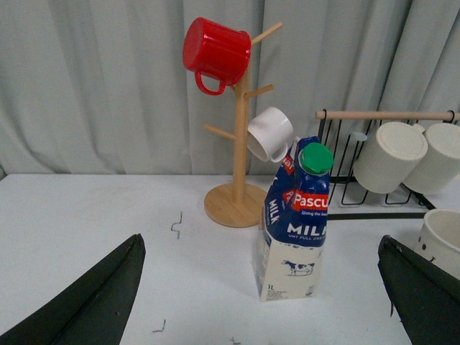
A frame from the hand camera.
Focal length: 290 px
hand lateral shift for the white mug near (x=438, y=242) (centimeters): right 24
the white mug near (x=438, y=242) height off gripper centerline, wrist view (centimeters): down 17
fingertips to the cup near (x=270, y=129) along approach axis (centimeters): 36
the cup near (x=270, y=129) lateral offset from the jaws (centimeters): right 6
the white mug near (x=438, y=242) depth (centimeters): 35
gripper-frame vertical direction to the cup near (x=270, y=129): down
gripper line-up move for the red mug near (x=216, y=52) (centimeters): left 2; up 3
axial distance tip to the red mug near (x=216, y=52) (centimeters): 30
